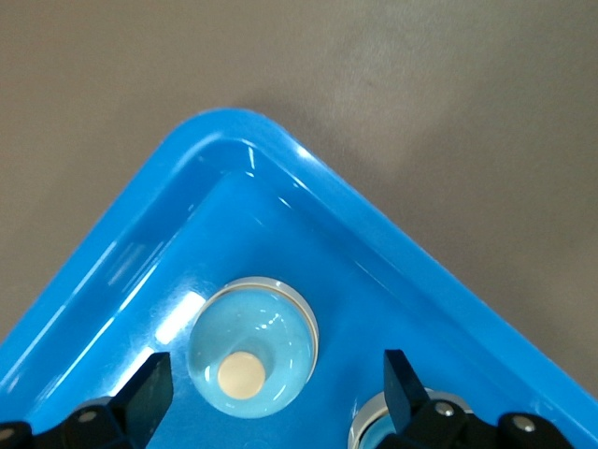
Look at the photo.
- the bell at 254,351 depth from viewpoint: 156 mm.
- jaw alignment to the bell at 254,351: Left: 9 mm; up: 6 mm.
